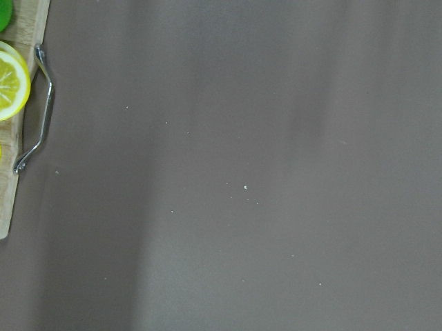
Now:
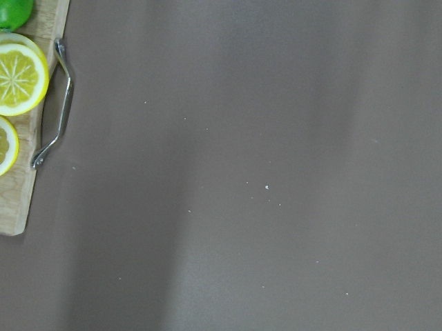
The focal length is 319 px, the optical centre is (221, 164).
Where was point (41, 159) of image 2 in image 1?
[24, 164]
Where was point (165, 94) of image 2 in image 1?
[146, 99]
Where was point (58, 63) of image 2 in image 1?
[38, 68]
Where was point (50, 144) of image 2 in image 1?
[32, 149]
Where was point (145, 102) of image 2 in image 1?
[127, 107]
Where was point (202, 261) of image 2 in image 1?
[185, 259]
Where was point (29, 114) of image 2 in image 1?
[10, 119]
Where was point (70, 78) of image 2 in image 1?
[51, 84]
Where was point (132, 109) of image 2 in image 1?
[114, 114]
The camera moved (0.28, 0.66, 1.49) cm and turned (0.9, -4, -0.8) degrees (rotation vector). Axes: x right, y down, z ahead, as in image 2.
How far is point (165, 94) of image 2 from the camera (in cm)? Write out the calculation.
Same point in image 1: (146, 99)
Lens distortion: small
With the camera's turn undone = (146, 99) rotated by (-0.9, 4, 0.8) degrees = (170, 104)
Disparity in y = 104 − 94 = 10 px
Pixels from centre = 104 − 164 = -60 px
Depth = (focal length × move down − pixels from centre × move ahead) / disparity = (319 × 0.66 − (-60) × 1.49) / 10 = (210.54 − (-89.4)) / 10 = 299.94 / 10 = 30.0 cm
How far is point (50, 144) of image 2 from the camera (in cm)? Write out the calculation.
Same point in image 1: (32, 149)
Lens distortion: small
With the camera's turn undone = (32, 149) rotated by (-0.9, 4, 0.8) degrees = (61, 152)
Disparity in x = 61 − 50 = 11 px
Pixels from centre = 61 − 221 = -160 px
Depth = (focal length × move right − pixels from centre × move ahead) / disparity = (319 × 0.28 − (-160) × 1.49) / 11 = (89.32 − (-238.4)) / 11 = 327.72 / 11 = 29.8 cm
